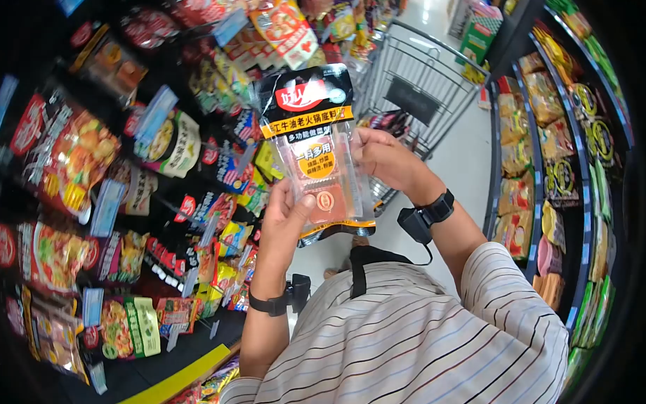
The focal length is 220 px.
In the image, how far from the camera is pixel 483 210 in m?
1.581

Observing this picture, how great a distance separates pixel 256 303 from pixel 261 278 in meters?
0.051

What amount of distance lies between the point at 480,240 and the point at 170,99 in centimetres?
53.8

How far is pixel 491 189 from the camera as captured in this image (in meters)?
1.347

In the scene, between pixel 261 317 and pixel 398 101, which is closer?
pixel 261 317

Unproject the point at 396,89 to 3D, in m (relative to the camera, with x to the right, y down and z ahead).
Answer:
(0.381, -0.574, 0.954)

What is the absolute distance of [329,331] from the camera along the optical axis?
246 mm

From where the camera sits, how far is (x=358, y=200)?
335mm

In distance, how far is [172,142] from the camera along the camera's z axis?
0.425 metres

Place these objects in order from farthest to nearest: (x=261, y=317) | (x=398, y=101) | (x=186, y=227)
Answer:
1. (x=398, y=101)
2. (x=186, y=227)
3. (x=261, y=317)

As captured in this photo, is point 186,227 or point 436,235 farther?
point 186,227

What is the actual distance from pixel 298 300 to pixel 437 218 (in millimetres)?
268

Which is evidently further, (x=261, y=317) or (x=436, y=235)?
(x=436, y=235)

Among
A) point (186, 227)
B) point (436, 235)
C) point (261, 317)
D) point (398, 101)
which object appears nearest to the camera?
point (261, 317)

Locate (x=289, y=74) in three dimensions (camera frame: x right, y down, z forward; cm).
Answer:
(-4.3, -17.7, 25.9)

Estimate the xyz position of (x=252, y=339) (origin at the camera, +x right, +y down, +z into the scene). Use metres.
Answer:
(-0.114, 0.231, 0.294)

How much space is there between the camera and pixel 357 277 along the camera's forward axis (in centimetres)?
40.2

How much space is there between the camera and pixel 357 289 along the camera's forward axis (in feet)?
1.213

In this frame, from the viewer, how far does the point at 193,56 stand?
0.335 meters

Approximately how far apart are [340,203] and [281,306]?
0.620ft

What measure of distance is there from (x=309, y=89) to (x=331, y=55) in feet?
3.229

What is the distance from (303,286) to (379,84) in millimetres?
1064

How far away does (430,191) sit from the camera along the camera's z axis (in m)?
0.300
